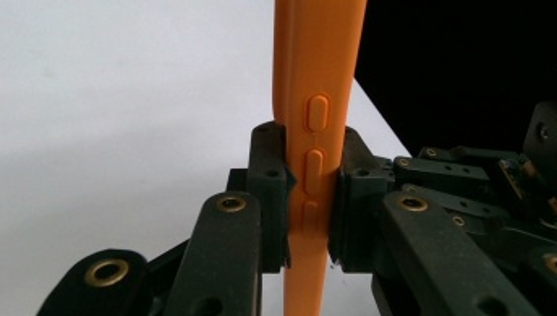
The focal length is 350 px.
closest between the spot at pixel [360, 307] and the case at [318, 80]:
case at [318, 80]
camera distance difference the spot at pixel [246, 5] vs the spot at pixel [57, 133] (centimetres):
23.9
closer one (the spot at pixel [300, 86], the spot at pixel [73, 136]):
spot at pixel [300, 86]
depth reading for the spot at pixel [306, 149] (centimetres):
8.5
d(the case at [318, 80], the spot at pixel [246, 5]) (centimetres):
42.5
